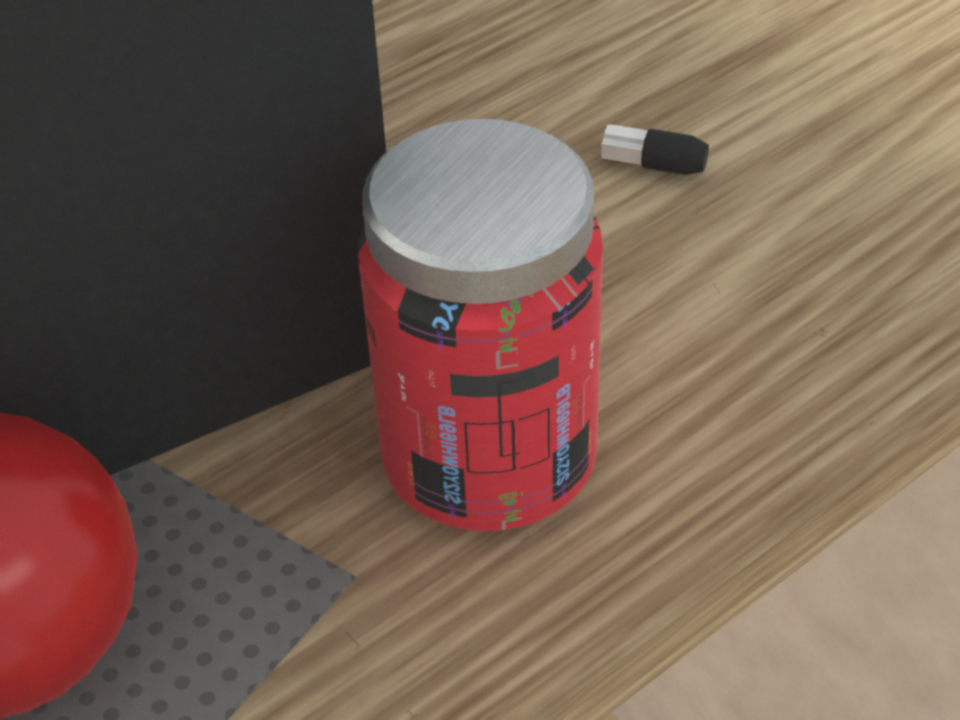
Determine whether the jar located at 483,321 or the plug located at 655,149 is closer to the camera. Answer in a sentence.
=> When the jar located at 483,321 and the plug located at 655,149 are compared by distance to the camera, the closer is the jar.
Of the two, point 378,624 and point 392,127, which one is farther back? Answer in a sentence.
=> As for point 378,624 and point 392,127, the farther away is point 392,127.
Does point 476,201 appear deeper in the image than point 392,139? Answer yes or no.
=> no
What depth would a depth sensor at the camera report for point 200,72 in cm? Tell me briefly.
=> Point 200,72 lies at roughly 42.9 cm from the camera.
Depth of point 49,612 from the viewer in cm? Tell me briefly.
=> Point 49,612 appears at a camera distance of 40.8 cm.
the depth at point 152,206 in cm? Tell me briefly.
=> Point 152,206 is at a depth of 44.9 cm.
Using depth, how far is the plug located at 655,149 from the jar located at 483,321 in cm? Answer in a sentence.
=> Taking depth into account, the plug located at 655,149 and the jar located at 483,321 are 19.0 cm apart.
